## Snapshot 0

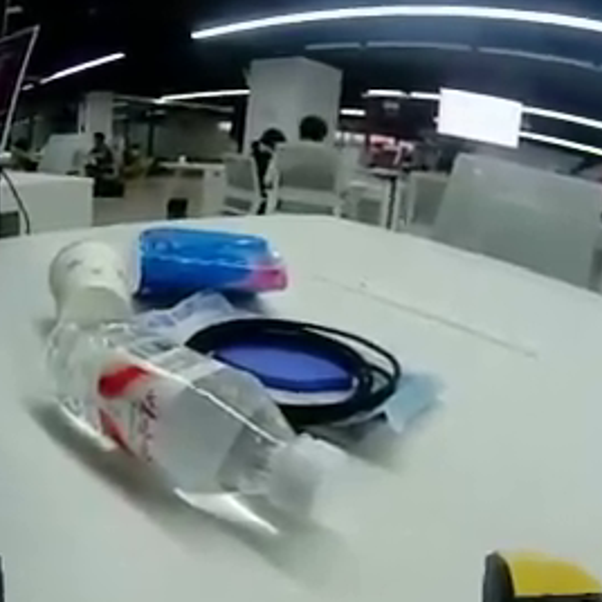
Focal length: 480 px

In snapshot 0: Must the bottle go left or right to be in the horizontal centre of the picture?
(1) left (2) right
2
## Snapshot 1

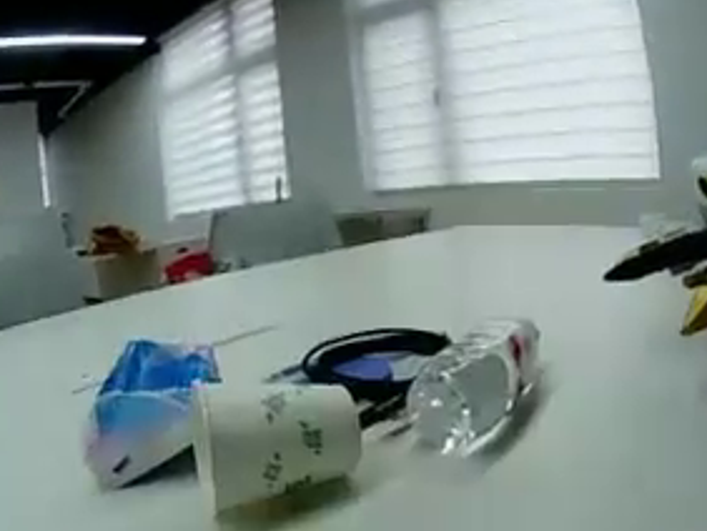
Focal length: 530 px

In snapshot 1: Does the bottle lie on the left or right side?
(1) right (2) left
1
